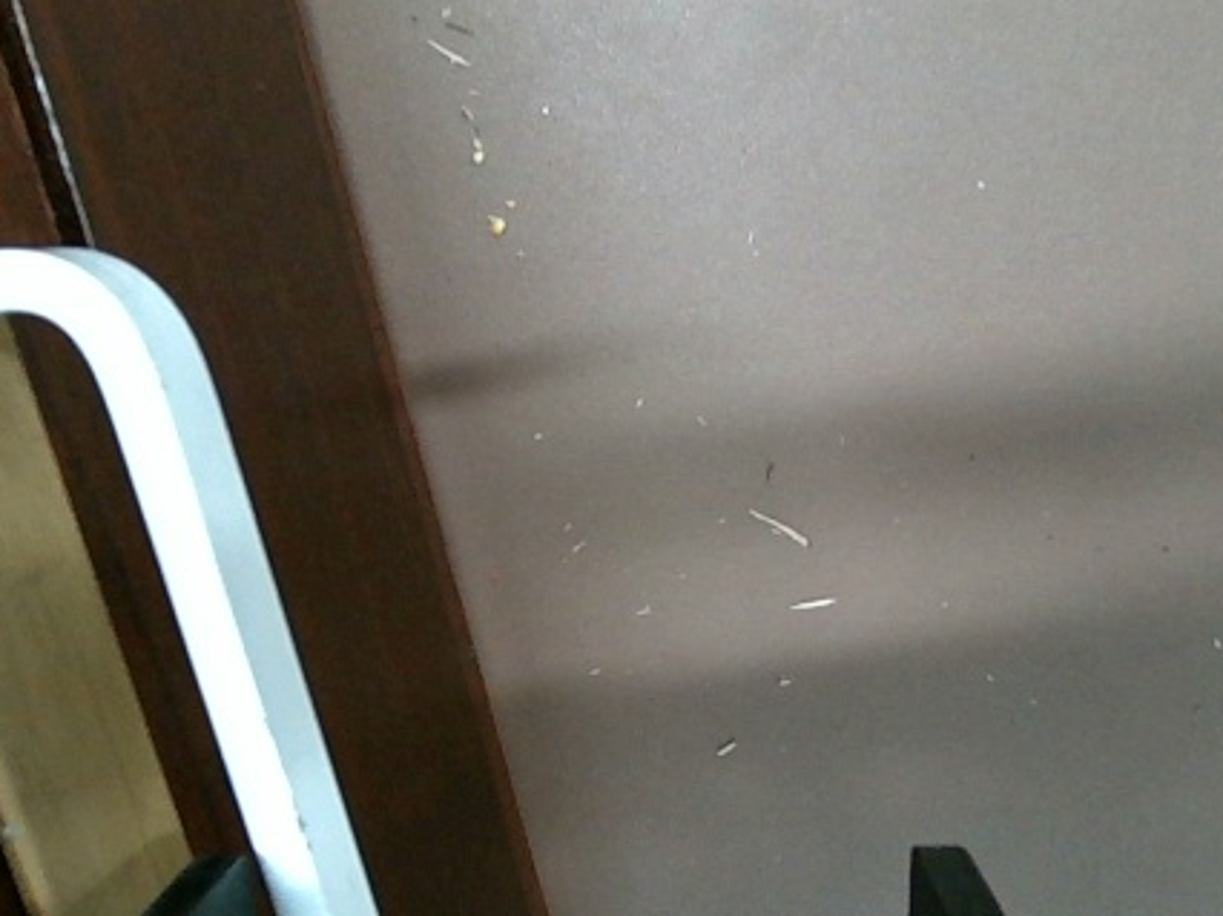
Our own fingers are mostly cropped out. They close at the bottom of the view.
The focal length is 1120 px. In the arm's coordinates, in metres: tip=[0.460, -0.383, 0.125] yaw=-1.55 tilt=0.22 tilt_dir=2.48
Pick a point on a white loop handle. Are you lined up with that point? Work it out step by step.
White loop handle: at (216, 659)
Where the gripper would land: (684, 575)
Offset right in the image ≈ -0.037 m
Offset up in the image ≈ 0.048 m (measured in the arm's xy plane; from this camera angle, the point appears below the landing spot)
Image right, in the arm's axes = (cos(yaw), sin(yaw)) = (cos(-1.55), sin(-1.55)) = (0.021, -1.000)
Image up, in the arm's axes = (-sin(yaw), cos(yaw)) = (1.000, 0.021)
Move = offset right * image right + offset up * image up = -0.037 * (0.021, -1.000) + 0.048 * (1.000, 0.021) = (0.047, 0.038) m
New position = tip + move = (0.460, -0.383) + (0.047, 0.038) = (0.507, -0.345) m
Length of the move = sqrt(0.047^2 + 0.038^2) = 0.060 m
Lined up (within 0.02 m)? 0.060 >= 0.02, so no
